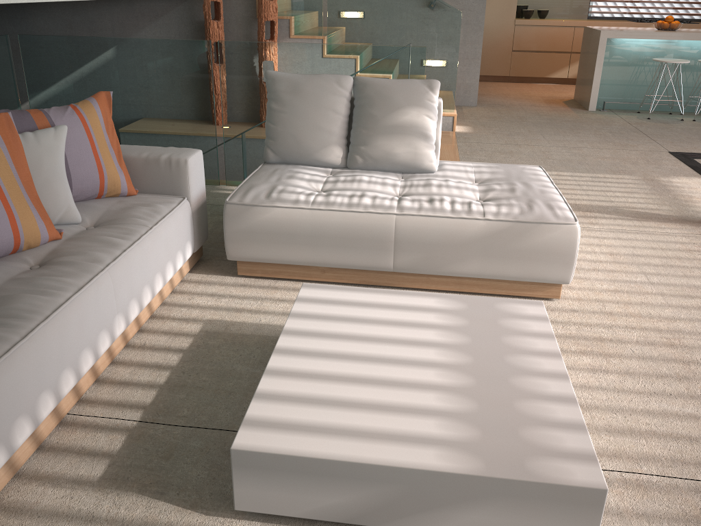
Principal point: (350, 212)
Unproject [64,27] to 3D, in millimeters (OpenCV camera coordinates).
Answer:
(-2870, -1854, 6060)

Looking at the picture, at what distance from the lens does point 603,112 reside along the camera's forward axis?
6.97 metres

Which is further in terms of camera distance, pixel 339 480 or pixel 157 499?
pixel 157 499

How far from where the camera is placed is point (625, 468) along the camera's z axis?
179 cm

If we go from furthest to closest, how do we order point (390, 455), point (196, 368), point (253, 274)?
point (253, 274) > point (196, 368) > point (390, 455)

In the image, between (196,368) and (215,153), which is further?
(215,153)

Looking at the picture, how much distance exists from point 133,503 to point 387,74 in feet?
9.35

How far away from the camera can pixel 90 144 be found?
2.61m

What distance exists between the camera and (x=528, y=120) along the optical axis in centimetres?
647

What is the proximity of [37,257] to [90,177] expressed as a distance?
54 cm

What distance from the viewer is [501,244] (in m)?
2.63

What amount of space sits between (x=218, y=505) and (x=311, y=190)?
5.24 feet

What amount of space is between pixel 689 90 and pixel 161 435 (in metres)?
7.13

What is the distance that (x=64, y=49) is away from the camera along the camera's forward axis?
4024 millimetres

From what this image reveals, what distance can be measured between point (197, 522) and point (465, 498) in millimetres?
701

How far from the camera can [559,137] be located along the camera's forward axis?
227 inches

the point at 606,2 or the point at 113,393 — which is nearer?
the point at 113,393

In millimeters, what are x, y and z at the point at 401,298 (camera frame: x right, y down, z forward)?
(188, 319, 2225)

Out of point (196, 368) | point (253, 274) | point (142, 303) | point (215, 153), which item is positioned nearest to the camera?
point (196, 368)

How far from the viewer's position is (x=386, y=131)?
10.4ft

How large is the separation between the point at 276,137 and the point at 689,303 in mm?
2164

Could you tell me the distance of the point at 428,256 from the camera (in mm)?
2696

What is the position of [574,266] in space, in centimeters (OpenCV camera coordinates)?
(97, 24, 263)
